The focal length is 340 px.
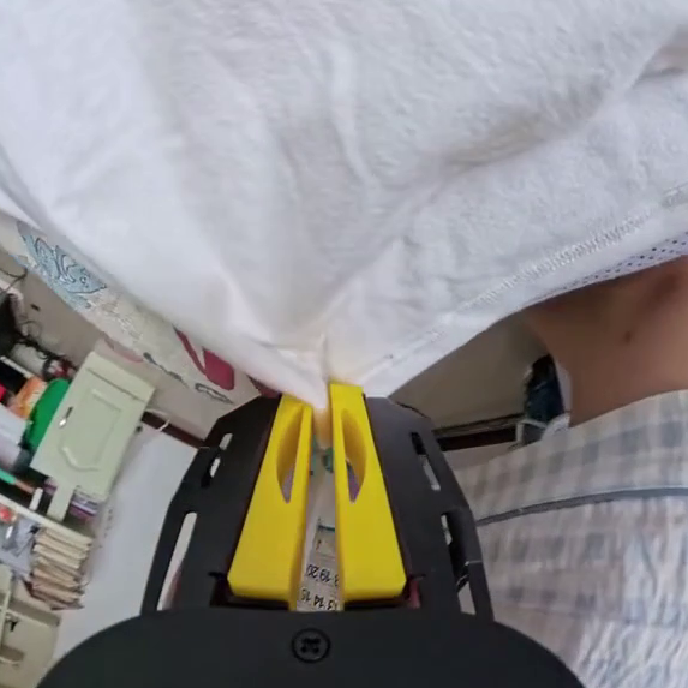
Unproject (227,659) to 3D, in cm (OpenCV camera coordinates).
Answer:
(-1.8, 5.0, 3.7)

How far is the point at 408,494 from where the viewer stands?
0.254 ft

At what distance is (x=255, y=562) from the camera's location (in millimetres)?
59

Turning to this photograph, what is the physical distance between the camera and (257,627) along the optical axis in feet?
0.14

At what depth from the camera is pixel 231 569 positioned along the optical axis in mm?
57

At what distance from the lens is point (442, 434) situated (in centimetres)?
130.5

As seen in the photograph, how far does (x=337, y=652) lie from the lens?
0.04m

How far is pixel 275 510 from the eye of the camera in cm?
7.2

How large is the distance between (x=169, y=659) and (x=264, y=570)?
27 mm

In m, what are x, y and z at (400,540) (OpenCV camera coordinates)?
(0.013, 0.043, 0.066)

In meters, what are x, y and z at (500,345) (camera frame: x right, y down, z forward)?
(0.450, -0.004, 0.919)

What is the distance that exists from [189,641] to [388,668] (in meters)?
0.03

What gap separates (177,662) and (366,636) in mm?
32

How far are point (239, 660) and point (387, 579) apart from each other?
3.3cm

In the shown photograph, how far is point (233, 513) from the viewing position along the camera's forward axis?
6.9cm

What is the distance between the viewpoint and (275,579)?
5.7 centimetres

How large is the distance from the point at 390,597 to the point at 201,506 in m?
0.05
